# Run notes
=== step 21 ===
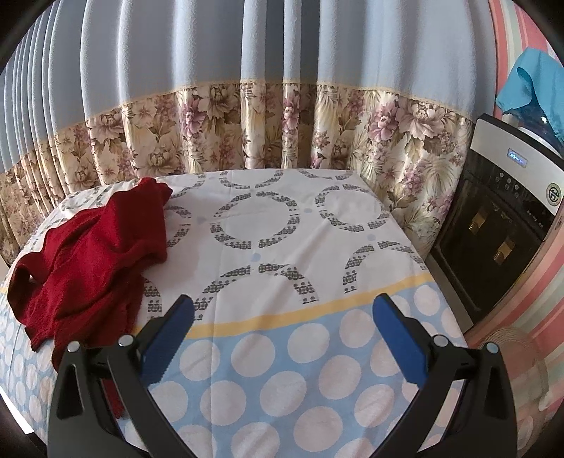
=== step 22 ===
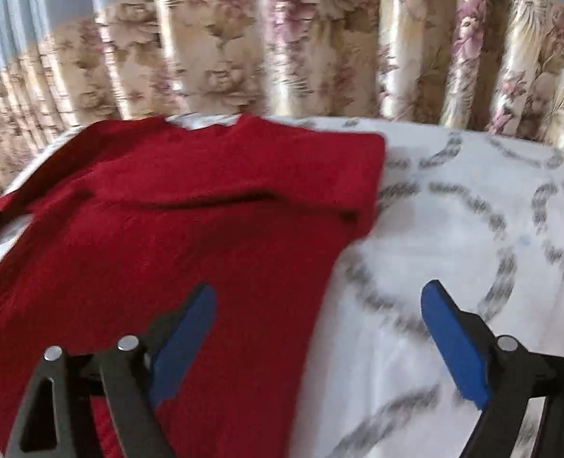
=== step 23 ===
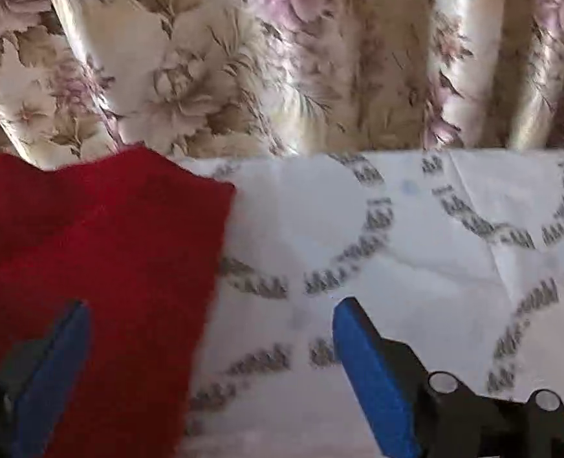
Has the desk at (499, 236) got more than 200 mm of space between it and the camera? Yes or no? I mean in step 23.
yes

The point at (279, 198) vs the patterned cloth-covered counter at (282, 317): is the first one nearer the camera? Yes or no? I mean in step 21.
no

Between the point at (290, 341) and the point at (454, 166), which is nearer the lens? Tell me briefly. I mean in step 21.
The point at (290, 341) is closer.

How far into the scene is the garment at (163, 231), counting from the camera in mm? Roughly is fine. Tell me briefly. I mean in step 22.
Somewhere near 246 mm.

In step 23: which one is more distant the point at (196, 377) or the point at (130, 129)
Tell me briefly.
The point at (130, 129) lies farther out.

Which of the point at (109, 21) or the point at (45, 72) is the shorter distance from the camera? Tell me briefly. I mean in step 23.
The closer one is the point at (109, 21).

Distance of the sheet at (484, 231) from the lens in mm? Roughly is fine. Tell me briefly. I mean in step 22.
227 mm from the camera.

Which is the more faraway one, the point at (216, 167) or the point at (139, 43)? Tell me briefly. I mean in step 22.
It's the point at (139, 43).

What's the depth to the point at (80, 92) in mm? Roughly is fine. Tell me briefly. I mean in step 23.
That's 544 mm.

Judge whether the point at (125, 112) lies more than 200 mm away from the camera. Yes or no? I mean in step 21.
yes

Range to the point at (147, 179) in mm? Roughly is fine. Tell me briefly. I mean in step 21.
Estimated at 315 mm.

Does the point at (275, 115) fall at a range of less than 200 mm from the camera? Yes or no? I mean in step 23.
no

